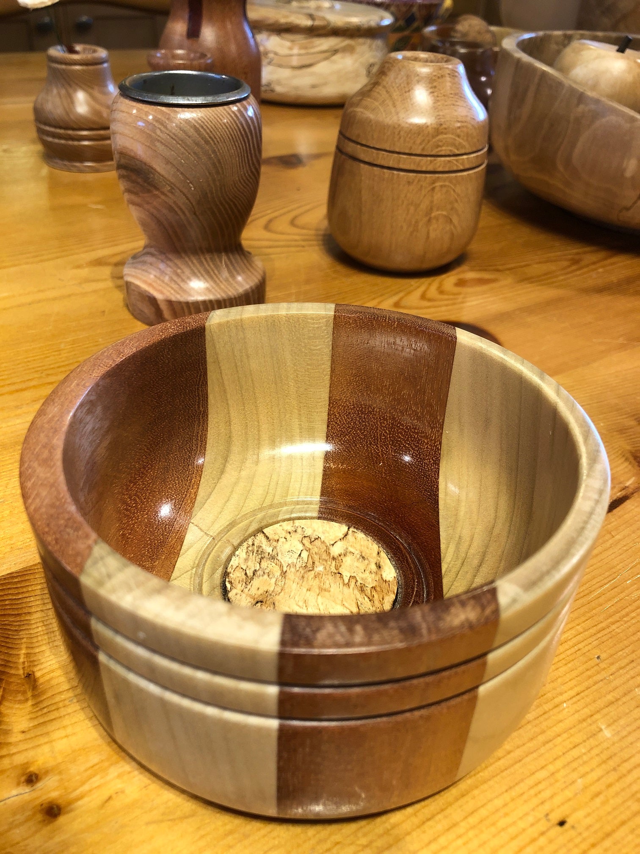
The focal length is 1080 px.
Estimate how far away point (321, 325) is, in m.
0.405
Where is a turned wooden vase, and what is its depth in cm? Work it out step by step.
Location: (188, 190)
Edge pixels: (183, 71), (193, 313)
Size in pixels = sqrt((193 - 183)^2 + (313 - 71)^2) = 242 px
Physical size ≈ 10.5 cm
Distance = focal length * physical size / size in pixels = 1080 * 10.5 / 242 = 46.9 cm
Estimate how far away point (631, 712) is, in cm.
34.8
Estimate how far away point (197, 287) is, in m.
0.486
